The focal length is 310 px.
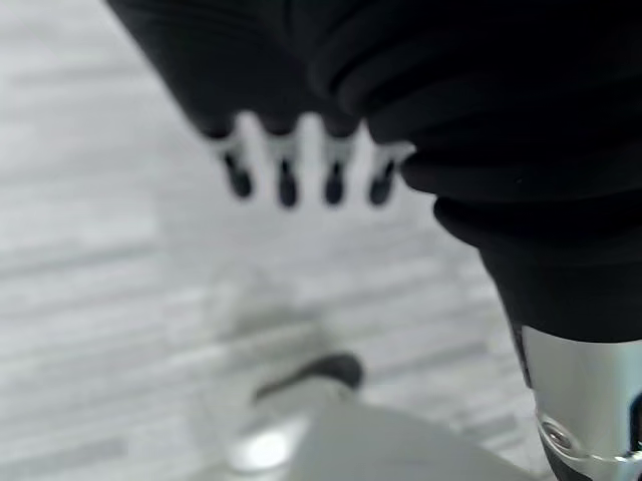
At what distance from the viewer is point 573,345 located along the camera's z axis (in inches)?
3.84

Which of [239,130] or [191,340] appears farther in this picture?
[191,340]

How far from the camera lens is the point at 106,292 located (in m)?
0.466

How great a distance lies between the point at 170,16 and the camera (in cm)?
7.5

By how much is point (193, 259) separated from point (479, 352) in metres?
0.494

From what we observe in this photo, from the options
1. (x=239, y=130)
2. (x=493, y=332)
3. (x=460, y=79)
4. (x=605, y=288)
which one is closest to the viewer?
(x=460, y=79)

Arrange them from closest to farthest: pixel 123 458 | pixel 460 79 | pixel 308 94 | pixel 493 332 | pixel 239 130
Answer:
pixel 460 79, pixel 308 94, pixel 239 130, pixel 123 458, pixel 493 332

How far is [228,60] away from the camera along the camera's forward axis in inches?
3.44

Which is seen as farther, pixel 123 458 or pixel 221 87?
pixel 123 458

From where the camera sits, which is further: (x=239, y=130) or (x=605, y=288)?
(x=239, y=130)

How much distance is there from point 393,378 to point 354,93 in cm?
49.3

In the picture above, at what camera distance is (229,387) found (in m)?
0.465

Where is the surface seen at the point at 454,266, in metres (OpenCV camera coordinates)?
(0.223, 0.013, 0.551)

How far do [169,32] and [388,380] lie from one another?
50.8 cm

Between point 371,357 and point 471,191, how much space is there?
1.464ft

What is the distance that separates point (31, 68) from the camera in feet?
1.653

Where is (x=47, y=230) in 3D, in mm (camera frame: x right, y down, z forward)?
(-418, -41, 469)

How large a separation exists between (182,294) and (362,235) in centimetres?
30.2

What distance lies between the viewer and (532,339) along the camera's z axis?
107mm

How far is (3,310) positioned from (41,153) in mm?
241

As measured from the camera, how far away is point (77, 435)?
0.431 metres

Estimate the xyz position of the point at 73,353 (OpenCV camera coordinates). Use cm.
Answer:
(-36.0, 13.5, 44.6)

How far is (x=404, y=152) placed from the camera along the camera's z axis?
185 mm
